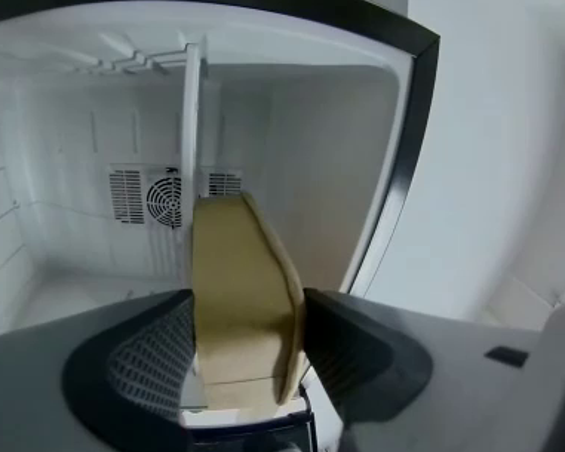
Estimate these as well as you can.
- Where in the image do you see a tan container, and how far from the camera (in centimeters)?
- (238, 283), 9.8 cm
